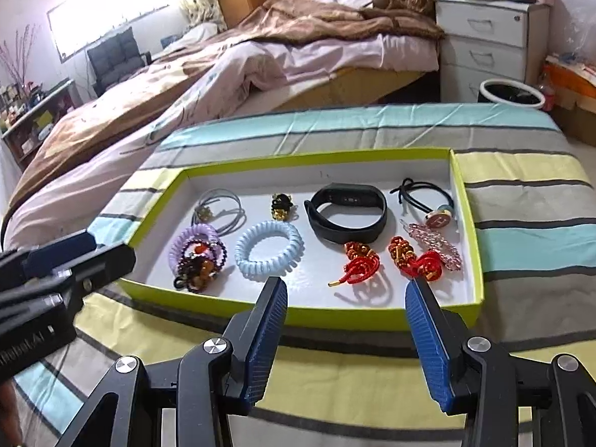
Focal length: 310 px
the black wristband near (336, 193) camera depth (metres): 0.259
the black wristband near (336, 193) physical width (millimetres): 64
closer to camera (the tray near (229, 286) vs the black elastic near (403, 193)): tray
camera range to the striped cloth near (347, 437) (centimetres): 13.5
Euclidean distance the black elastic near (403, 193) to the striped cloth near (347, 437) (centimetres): 19.1
